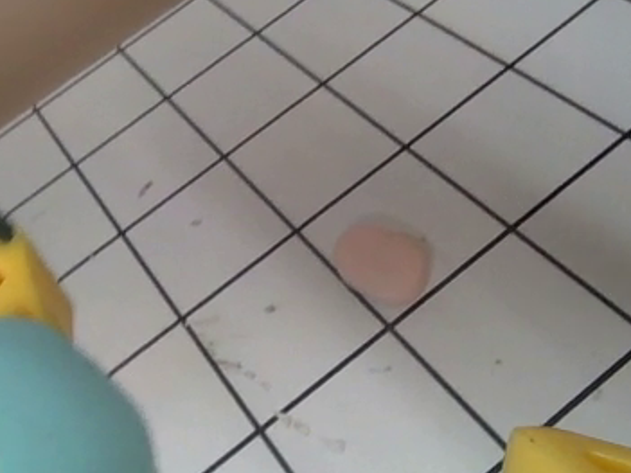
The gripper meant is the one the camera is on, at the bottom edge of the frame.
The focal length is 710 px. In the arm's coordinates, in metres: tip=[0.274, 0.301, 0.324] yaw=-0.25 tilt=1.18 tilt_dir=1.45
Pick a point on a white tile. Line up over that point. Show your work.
White tile: pixel (364, 441)
Going straight down, the gripper lands: below the image
Error right in the image: about -0.024 m
Error up in the image: about 0.122 m
Image right, in the arm's axes = (cos(yaw), sin(yaw)) = (cos(-0.25), sin(-0.25)) = (0.969, -0.247)
Image up, in the arm's axes = (-sin(yaw), cos(yaw)) = (0.247, 0.969)
Move = error right * image right + error up * image up = -0.024 * (0.969, -0.247) + 0.122 * (0.247, 0.969) = (0.007, 0.124) m
New position = tip + move = (0.274, 0.301) + (0.007, 0.124) = (0.281, 0.425) m
Length of the move = sqrt(0.007^2 + 0.124^2) = 0.124 m
Already lined up (within 0.02 m)? 0.124 >= 0.02, so no
